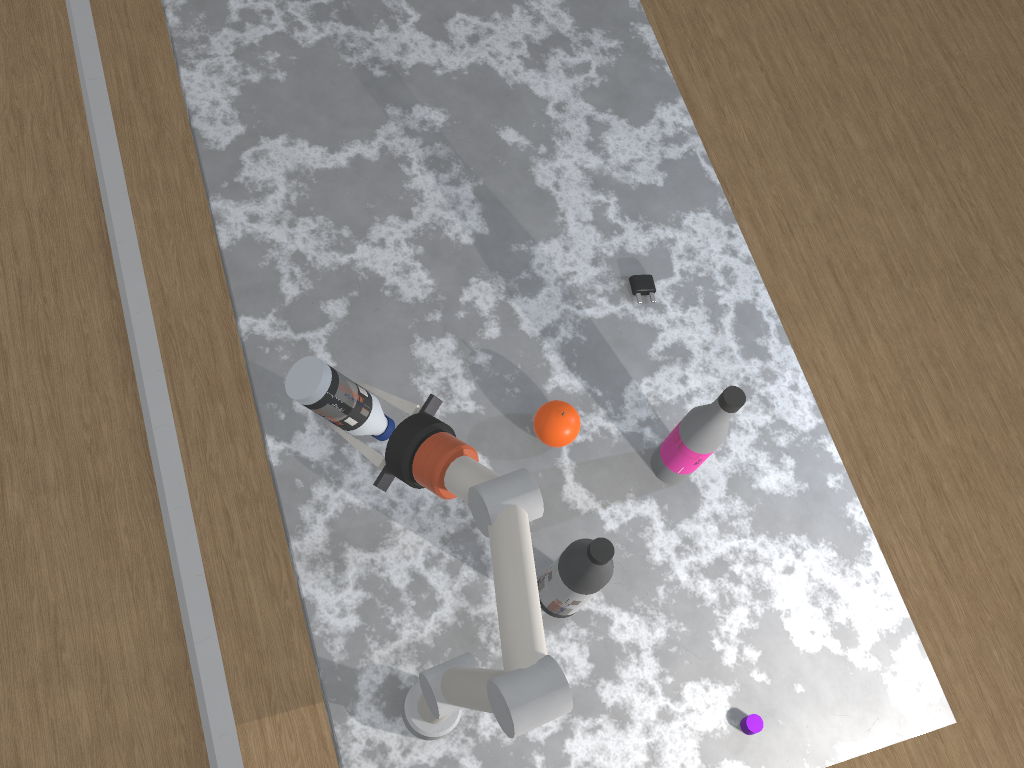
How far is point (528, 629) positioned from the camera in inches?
39.01

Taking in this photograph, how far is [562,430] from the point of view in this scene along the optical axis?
1.499 m

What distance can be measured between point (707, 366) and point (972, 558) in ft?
4.422

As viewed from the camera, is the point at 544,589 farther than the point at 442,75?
No

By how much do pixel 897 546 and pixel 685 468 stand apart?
132.3 cm

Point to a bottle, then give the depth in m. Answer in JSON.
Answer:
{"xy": [696, 437], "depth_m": 1.436}

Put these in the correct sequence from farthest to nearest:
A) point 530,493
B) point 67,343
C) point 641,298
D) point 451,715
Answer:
1. point 67,343
2. point 641,298
3. point 451,715
4. point 530,493

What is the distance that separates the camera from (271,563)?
226.8cm

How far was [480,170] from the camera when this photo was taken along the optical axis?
1727mm

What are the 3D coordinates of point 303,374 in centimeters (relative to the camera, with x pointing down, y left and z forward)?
(-1.0, 22.8, 120.9)

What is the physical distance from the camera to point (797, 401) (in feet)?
5.482

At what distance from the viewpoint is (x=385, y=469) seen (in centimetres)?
118.5

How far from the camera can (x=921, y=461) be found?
2.734 m

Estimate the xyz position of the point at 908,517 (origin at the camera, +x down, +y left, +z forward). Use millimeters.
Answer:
(321, -953, 2655)

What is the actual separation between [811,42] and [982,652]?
1814 millimetres

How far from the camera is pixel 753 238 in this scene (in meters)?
2.923

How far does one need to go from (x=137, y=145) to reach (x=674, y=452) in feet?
5.643
